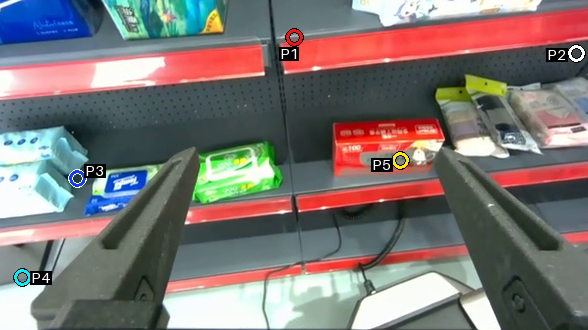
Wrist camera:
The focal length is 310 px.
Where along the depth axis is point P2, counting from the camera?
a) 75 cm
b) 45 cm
a)
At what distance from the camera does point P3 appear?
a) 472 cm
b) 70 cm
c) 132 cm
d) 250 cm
b)
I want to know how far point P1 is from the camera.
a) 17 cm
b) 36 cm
b)
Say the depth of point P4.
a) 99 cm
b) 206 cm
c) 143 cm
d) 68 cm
a)
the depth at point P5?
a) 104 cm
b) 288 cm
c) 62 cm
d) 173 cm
c)
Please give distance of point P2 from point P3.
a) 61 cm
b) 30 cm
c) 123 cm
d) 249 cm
c)
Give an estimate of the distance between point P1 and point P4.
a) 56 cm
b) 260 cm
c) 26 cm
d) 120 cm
d)
